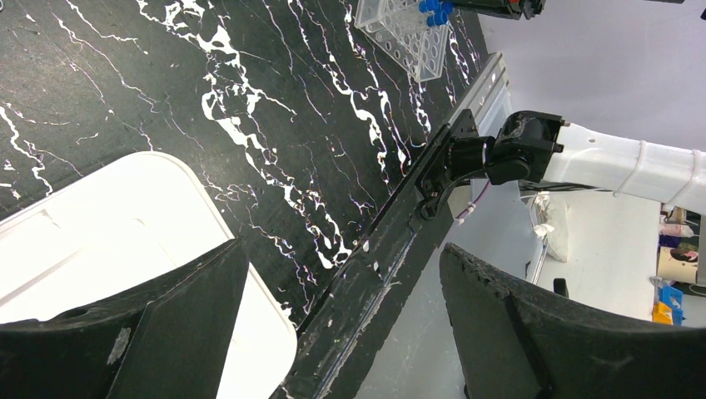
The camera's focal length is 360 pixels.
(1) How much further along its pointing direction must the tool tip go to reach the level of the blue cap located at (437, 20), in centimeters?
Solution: 29.0 centimeters ahead.
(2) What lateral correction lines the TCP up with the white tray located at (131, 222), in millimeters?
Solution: 138 millimeters left.
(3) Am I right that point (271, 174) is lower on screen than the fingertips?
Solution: No.
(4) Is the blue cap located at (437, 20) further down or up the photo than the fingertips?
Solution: The blue cap located at (437, 20) is further up in the photo.
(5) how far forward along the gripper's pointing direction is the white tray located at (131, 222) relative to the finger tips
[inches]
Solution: 2.2 inches from the fingertips.
